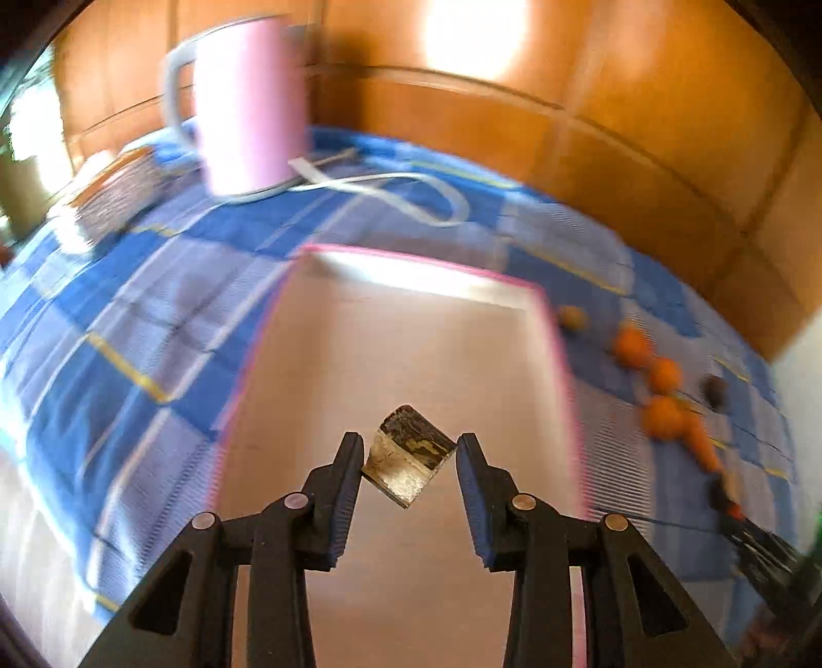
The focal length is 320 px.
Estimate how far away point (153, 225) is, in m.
0.284
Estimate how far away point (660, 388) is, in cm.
23.2
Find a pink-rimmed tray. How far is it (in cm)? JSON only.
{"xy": [411, 334], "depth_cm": 22.4}
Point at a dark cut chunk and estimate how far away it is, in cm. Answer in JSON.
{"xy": [411, 468], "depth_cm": 11.2}
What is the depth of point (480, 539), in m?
0.073
